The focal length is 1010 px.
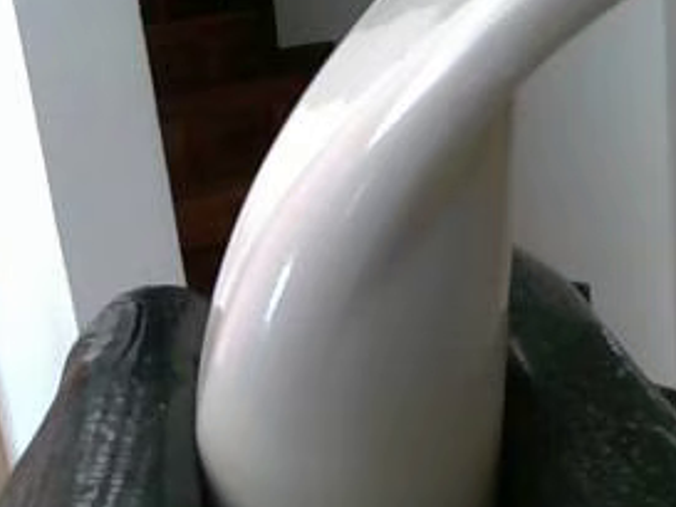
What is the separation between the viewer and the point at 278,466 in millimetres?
62

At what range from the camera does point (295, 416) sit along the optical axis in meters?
0.061

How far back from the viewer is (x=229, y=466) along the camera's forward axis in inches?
2.49

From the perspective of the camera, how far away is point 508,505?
6.6 cm

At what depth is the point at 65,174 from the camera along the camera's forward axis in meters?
1.074

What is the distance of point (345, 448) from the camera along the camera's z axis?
0.061 m

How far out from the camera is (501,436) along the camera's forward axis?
67mm
